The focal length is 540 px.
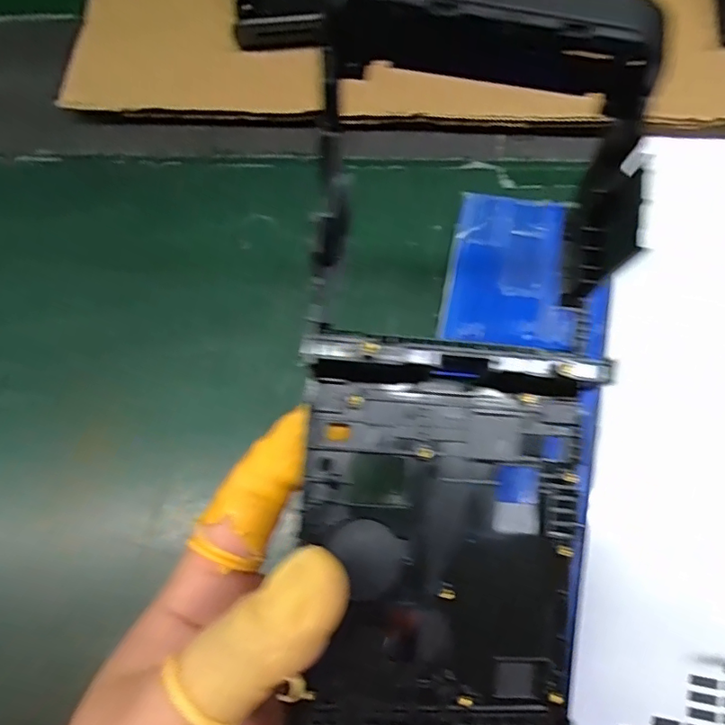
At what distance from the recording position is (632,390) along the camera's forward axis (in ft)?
0.64

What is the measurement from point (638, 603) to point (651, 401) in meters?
0.07

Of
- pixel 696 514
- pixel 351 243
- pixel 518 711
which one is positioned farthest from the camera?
pixel 351 243

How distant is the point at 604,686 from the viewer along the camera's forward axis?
6.29 inches

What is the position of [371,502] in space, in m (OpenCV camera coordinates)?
(0.003, 0.038, 0.137)

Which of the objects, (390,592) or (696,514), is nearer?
(390,592)

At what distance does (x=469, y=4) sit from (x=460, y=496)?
0.351 feet

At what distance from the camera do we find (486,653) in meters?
0.13

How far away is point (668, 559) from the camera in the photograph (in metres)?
0.17

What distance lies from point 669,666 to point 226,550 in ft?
0.49

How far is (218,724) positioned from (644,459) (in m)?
0.16

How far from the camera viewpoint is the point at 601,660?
0.534ft

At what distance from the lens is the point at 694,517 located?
17.7 cm

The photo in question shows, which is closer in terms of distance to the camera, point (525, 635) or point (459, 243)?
point (525, 635)

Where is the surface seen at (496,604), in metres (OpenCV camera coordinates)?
(0.036, 0.066, 0.133)

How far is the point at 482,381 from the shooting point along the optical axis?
144mm

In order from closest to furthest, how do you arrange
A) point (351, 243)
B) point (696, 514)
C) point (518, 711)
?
point (518, 711)
point (696, 514)
point (351, 243)

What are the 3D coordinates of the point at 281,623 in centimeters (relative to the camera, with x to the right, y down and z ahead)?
(-1.6, 5.3, 10.4)

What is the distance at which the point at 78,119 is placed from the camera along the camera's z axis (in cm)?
27.3

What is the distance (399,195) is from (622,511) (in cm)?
15.8

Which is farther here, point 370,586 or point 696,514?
point 696,514

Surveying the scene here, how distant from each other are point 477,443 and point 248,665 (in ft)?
0.25

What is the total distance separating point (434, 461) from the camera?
0.452 feet
